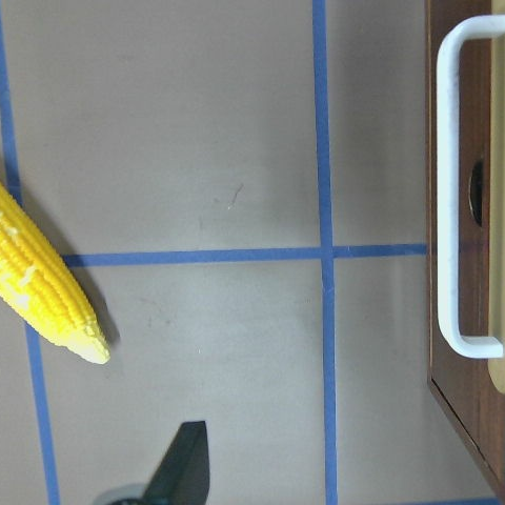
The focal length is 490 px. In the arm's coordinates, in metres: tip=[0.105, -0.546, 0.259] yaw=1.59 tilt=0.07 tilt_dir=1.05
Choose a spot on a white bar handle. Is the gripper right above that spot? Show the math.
White bar handle: pixel (482, 26)
Going straight down, the gripper lands at: (315, 280)
Error right in the picture ≈ 0.072 m
Error up in the picture ≈ 0.151 m
Picture right, in the arm's axes = (cos(yaw), sin(yaw)) = (cos(1.59), sin(1.59)) = (-0.019, 1.000)
Picture up, in the arm's axes = (-sin(yaw), cos(yaw)) = (-1.000, -0.019)
Move = error right × picture right + error up × picture up = 0.072 × (-0.019, 1.000) + 0.151 × (-1.000, -0.019) = (-0.152, 0.069) m
Goal = tip + move = (0.105, -0.546) + (-0.152, 0.069) = (-0.047, -0.477) m
Distance to move = √((-0.152)² + 0.069²) = 0.167 m
Lined up (within 0.02 m)? 0.167 ≥ 0.02, so no
